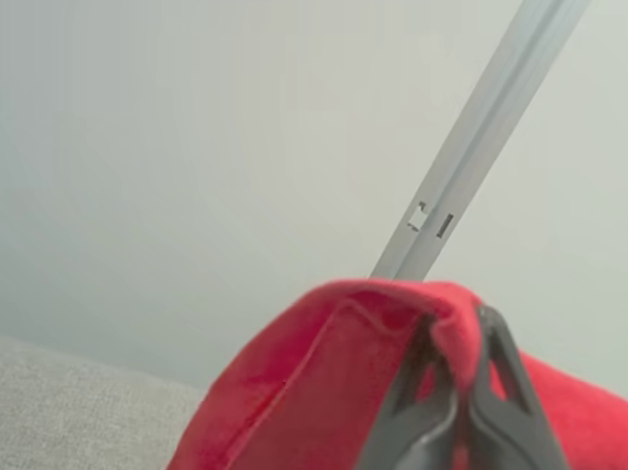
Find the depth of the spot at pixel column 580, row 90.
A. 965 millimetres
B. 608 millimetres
B
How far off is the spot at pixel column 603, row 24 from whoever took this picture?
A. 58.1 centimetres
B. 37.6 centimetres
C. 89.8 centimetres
A
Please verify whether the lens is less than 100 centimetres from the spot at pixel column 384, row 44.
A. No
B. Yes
B
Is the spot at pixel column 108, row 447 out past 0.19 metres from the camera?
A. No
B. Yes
B
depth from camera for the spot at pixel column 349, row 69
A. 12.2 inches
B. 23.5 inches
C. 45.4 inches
B
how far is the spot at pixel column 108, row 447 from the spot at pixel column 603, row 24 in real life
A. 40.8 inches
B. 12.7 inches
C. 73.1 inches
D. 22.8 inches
D
